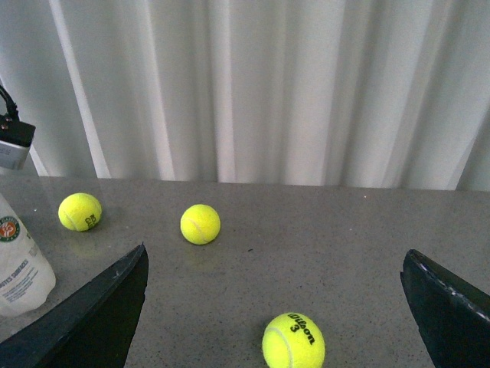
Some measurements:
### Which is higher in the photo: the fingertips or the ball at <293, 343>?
the fingertips

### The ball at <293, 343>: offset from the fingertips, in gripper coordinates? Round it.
4 centimetres right, 22 centimetres down, 11 centimetres forward

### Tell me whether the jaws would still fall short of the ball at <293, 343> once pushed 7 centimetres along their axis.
yep

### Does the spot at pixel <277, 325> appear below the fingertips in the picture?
yep

